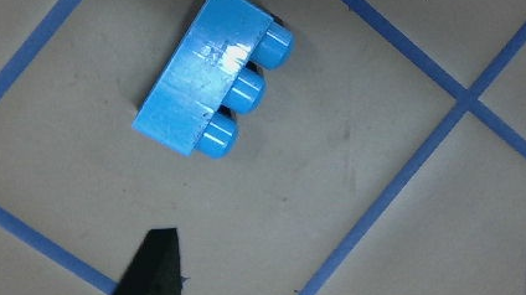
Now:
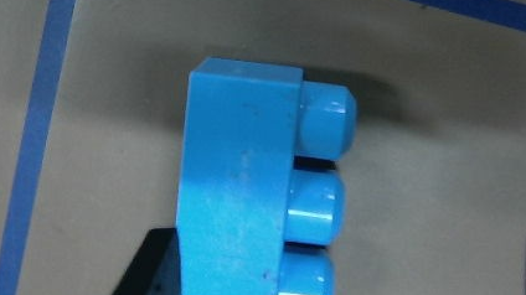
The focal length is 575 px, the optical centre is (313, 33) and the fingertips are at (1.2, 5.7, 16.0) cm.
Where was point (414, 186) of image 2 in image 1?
[301, 107]
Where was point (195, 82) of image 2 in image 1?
out of view
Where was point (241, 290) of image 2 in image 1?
[186, 118]
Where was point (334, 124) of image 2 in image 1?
[278, 50]
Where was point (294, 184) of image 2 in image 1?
[242, 74]
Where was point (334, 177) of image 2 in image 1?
[263, 80]
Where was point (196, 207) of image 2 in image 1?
[185, 61]
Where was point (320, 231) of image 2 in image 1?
[244, 105]
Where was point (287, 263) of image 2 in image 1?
[216, 117]
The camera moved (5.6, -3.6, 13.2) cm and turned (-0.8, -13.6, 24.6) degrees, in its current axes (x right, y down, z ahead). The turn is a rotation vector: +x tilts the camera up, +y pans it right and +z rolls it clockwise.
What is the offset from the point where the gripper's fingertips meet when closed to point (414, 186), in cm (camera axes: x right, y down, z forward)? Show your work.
Match in image 1: (301, 107)
Lens distortion: small
With the camera's turn undone = (301, 107) rotated by (0.8, 13.6, -24.6) degrees = (467, 70)
Disparity in y = 70 − 186 = -116 px
Pixels from centre = 70 − 33 = 37 px
Depth = (focal length × move down − pixels from centre × move ahead) / disparity = (575 × (-3.6) − 37 × 13.2) / (-116) = (-2070 − 488.4) / (-116) = -2558.4 / (-116) = 22.1 cm
Right of the camera = (x − centre x) × depth / focal length = (414 − 313) × 22.1 / 575 = 3.9 cm
Down from the camera = (y − centre y) × depth / focal length = (186 − 33) × 22.1 / 575 = 5.9 cm
Offset = (right, down, depth) − fingertips = (3.9, 5.9, 22.1) − (1.2, 5.7, 16.0) = (2.7, 0.2, 6.1) cm
Between the fingers? no
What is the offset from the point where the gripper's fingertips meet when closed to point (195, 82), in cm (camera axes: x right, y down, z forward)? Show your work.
Match in image 1: out of view, so can't triangulate
Depth by eye ≈ 19.1 cm
Right of the camera = (x − centre x) × depth / focal length = (195 − 313) × 19.1 / 575 = -3.9 cm
Down from the camera = (y − centre y) × depth / focal length = (82 − 33) × 19.1 / 575 = 1.6 cm
Offset = (right, down, depth) − fingertips = (-3.9, 1.6, 19.1) − (1.2, 5.7, 16.0) = (-5.1, -4.1, 3.1) cm
Between the fingers? no
